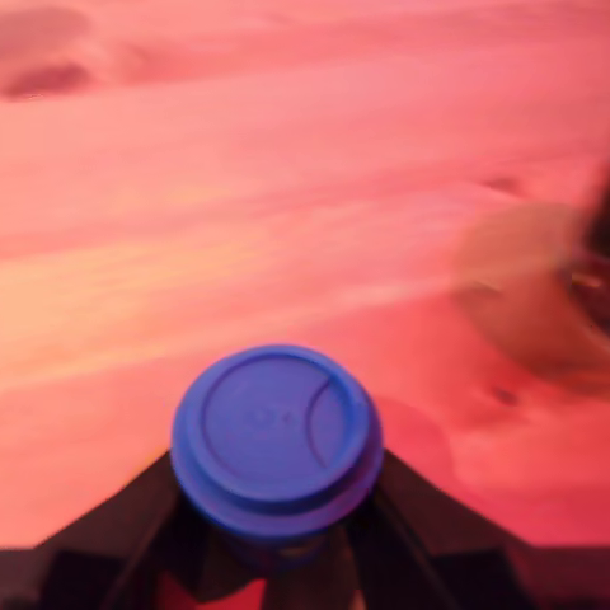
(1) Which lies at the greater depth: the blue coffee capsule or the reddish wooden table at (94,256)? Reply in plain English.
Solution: Farther: the reddish wooden table
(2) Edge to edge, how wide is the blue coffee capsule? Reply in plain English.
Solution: Somewhere near 3.1 centimeters.
